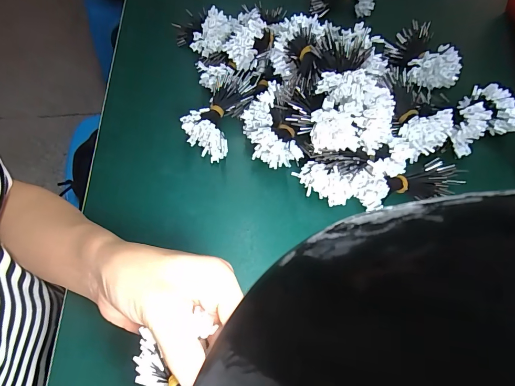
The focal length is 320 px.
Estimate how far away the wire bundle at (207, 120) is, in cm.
35.1
